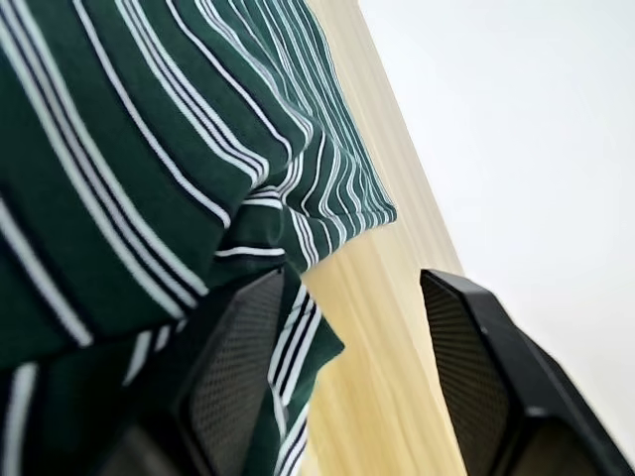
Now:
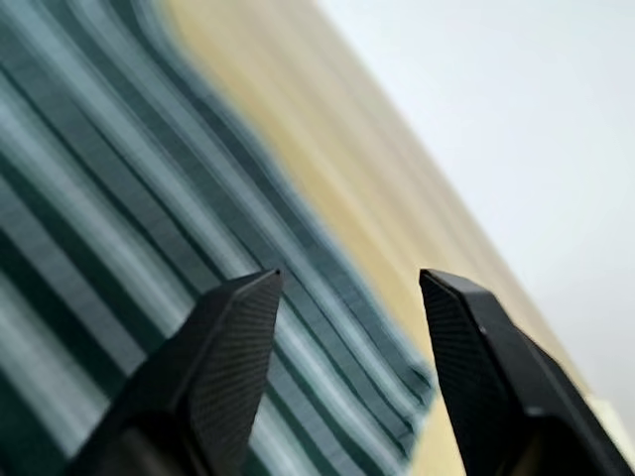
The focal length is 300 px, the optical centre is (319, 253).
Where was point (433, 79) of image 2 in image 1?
[485, 108]
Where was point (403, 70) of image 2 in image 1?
[463, 95]
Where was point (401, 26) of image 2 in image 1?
[471, 60]
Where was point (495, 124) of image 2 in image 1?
[527, 157]
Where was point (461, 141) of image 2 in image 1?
[496, 164]
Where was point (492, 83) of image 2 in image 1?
[532, 123]
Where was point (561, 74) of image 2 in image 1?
[587, 129]
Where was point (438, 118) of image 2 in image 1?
[481, 140]
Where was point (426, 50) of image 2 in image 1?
[486, 83]
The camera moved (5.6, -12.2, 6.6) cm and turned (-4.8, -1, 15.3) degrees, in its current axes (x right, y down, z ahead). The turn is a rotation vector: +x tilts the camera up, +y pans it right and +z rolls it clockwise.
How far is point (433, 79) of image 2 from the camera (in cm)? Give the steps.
Match in image 1: (485, 108)
Lens distortion: small
Corrected for the turn = (485, 108) rotated by (4.8, 1, -15.3) degrees = (450, 32)
Parallax in y = 32 − 79 = -47 px
Pixels from centre = 32 − 253 = -221 px
Depth = (focal length × move down − pixels from centre × move ahead) ÷ parallax = (300 × (-12.2) − (-221) × 6.6) ÷ (-47) = (-3660 − (-1458.6)) ÷ (-47) = -2201.4 ÷ (-47) = 46.8 cm
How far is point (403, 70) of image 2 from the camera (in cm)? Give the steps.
Match in image 1: (463, 95)
Lens distortion: small
Corrected for the turn = (463, 95) rotated by (4.8, 1, -15.3) degrees = (424, 24)
Parallax in y = 24 − 70 = -46 px
Pixels from centre = 24 − 253 = -229 px
Depth = (focal length × move down − pixels from centre × move ahead) ÷ parallax = (300 × (-12.2) − (-229) × 6.6) ÷ (-46) = (-3660 − (-1511.4)) ÷ (-46) = -2148.6 ÷ (-46) = 46.7 cm
